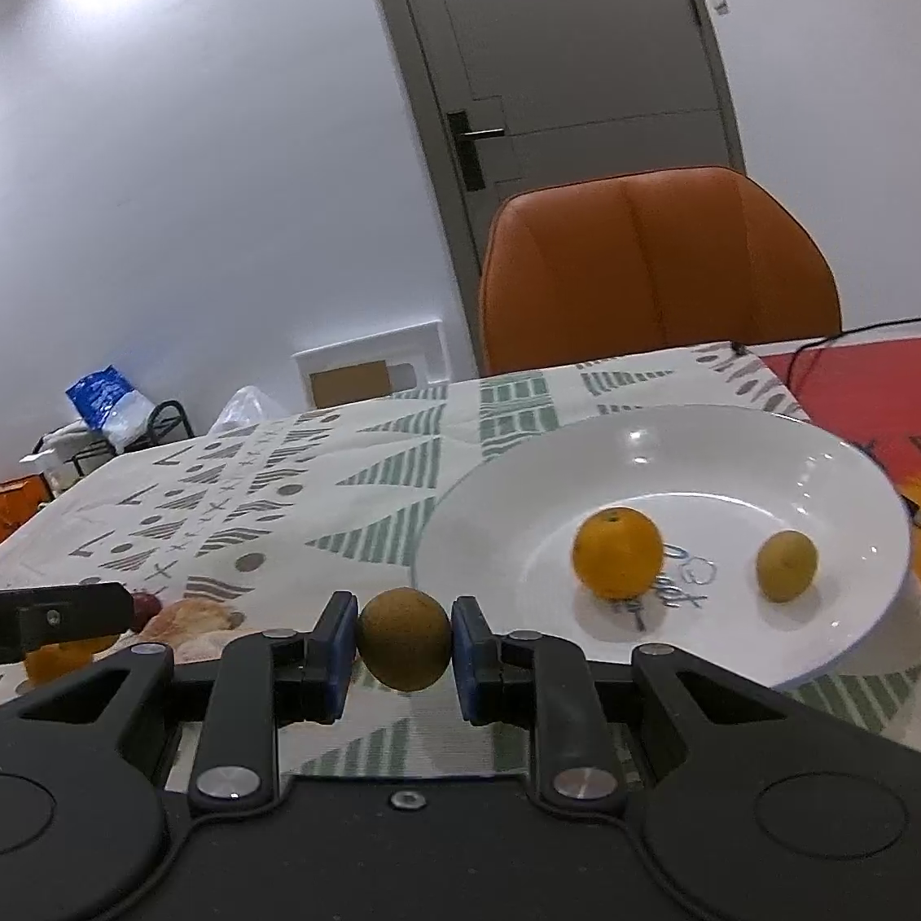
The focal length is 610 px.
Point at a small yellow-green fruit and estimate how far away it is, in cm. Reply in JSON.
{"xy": [785, 564], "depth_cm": 19.9}
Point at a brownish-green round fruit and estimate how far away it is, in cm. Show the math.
Pixel: (404, 639)
Endpoints: (404, 587), (404, 692)
Span in pixels = 692 - 587 = 105 px
Physical span ≈ 2.2 cm
Distance = focal length * physical span / span in pixels = 610 * 2.2 / 105 = 12.8 cm
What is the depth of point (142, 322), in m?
1.911
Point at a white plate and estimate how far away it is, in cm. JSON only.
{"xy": [822, 454], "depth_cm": 23.6}
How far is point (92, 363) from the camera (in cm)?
200.8
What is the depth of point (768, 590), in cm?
20.5
